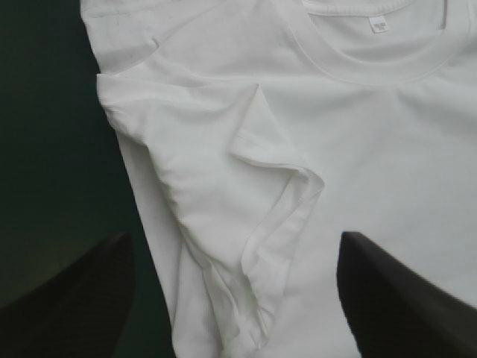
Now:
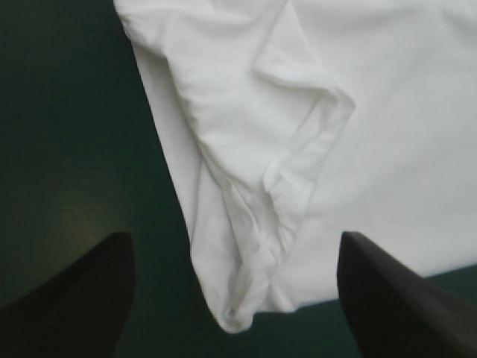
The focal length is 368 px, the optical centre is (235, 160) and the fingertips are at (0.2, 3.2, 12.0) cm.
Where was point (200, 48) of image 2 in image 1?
[178, 134]
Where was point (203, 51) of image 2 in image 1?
[182, 138]
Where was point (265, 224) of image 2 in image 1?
[245, 307]
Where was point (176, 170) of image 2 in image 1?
[157, 252]
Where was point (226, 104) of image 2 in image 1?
[205, 186]
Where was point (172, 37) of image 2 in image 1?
[152, 127]
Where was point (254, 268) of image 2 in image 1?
[235, 354]
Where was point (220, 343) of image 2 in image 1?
out of view
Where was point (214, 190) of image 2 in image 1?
[195, 270]
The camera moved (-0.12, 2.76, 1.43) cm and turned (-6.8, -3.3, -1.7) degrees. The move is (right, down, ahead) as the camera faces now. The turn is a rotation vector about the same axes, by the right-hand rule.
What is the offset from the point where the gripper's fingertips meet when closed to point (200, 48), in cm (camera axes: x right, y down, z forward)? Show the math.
Same point in image 1: (178, 134)
Lens distortion: small
Corrected for the turn = (178, 134) rotated by (6.8, 3.3, 1.7) degrees = (200, 88)
Disparity in y = 88 − 48 = 40 px
Pixels from centre = 88 − 160 = -72 px
Depth = (focal length × move down − pixels from centre × move ahead) ÷ disparity = (368 × 2.76 − (-72) × 1.43) ÷ 40 = (1015.68 − (-102.96)) ÷ 40 = 1118.64 ÷ 40 = 28.0 cm
Right of the camera = (x − centre x) × depth ÷ focal length = (200 − 235) × 28.0 ÷ 368 = -2.7 cm
Down from the camera = (y − centre y) × depth ÷ focal length = (48 − 160) × 28.0 ÷ 368 = -8.5 cm
Offset = (right, down, depth) − fingertips = (-2.7, -8.5, 28.0) − (0.2, 3.2, 12.0) = (-2.9, -11.7, 16.0) cm
If I closed now, would that point be between the fingertips? no
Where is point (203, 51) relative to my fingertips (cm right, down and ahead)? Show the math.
Same point in image 1: (182, 138)
Lens distortion: small
Corrected for the turn = (182, 138) rotated by (6.8, 3.3, 1.7) degrees = (204, 93)
Disparity in y = 93 − 51 = 42 px
Pixels from centre = 93 − 160 = -67 px
Depth = (focal length × move down − pixels from centre × move ahead) ÷ disparity = (368 × 2.76 − (-67) × 1.43) ÷ 42 = (1015.68 − (-95.81)) ÷ 42 = 1111.49 ÷ 42 = 26.5 cm
Right of the camera = (x − centre x) × depth ÷ focal length = (203 − 235) × 26.5 ÷ 368 = -2.3 cm
Down from the camera = (y − centre y) × depth ÷ focal length = (51 − 160) × 26.5 ÷ 368 = -7.8 cm
Offset = (right, down, depth) − fingertips = (-2.3, -7.8, 26.5) − (0.2, 3.2, 12.0) = (-2.5, -11.0, 14.5) cm
If I closed now, would that point be between the fingertips? no
